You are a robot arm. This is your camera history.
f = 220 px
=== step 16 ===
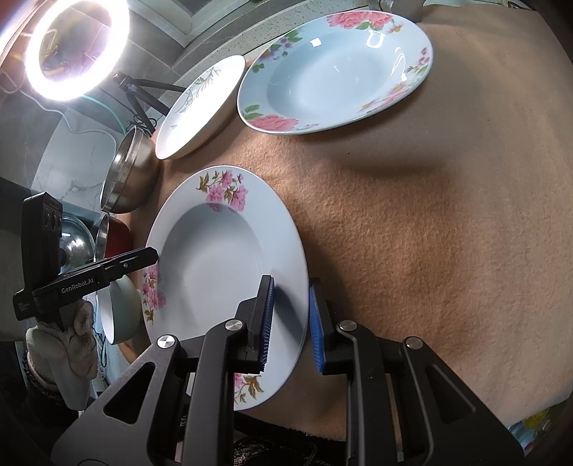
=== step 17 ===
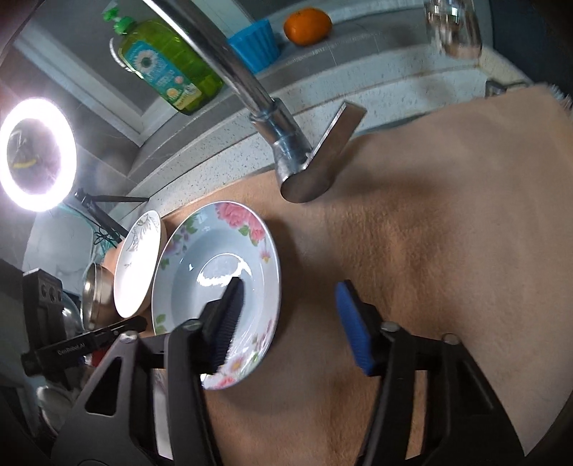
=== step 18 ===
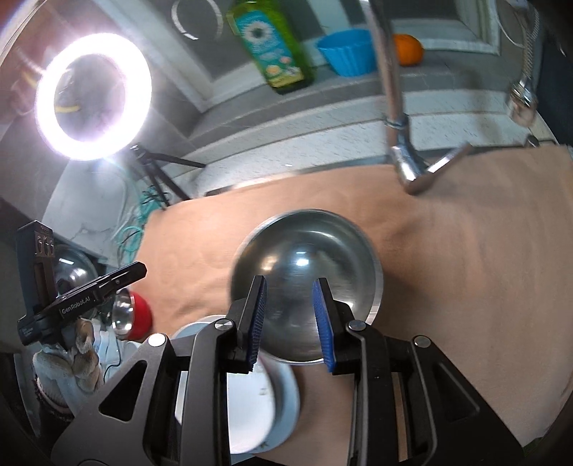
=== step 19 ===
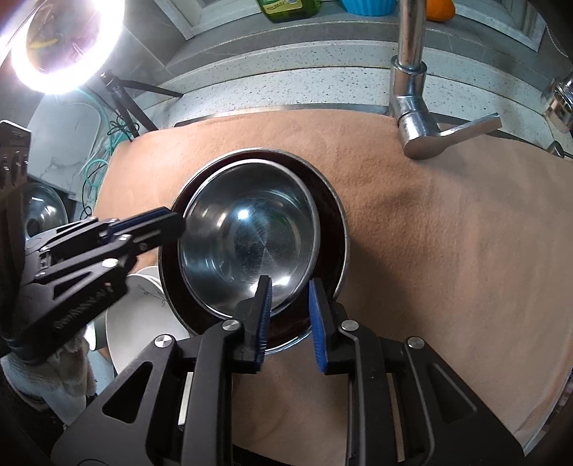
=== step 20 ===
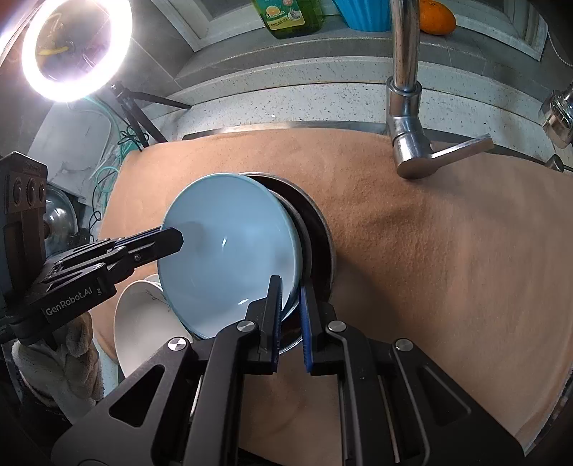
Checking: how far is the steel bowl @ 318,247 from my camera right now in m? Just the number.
0.139
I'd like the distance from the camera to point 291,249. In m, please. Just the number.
0.128
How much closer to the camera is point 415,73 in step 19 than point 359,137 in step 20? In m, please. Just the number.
0.090
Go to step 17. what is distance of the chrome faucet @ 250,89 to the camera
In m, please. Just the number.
0.155
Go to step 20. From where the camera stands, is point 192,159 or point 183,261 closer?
point 183,261
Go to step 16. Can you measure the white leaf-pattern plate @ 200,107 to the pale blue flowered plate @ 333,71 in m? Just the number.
0.220
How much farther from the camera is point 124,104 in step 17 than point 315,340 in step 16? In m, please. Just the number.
0.296
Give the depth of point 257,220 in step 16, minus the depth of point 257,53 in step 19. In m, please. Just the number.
-0.147
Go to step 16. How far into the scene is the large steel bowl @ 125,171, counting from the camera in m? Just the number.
0.229
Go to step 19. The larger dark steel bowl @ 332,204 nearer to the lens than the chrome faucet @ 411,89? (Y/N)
Y
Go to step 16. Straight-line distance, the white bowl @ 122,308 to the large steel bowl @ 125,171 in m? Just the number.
0.175
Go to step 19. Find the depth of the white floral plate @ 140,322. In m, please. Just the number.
0.218
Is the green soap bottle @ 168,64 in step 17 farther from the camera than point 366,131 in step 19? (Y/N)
Y
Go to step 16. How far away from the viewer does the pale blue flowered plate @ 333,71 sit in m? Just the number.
0.167
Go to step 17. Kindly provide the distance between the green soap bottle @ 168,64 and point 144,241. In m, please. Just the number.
0.305
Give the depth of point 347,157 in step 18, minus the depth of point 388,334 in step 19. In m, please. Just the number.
0.198
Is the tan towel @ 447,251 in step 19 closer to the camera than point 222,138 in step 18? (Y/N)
Y
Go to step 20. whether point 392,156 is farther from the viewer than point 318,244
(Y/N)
Y
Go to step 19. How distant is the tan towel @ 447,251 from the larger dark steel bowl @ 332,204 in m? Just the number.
0.121
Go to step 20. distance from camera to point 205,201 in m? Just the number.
0.149
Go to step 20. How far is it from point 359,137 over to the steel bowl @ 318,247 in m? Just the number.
0.156
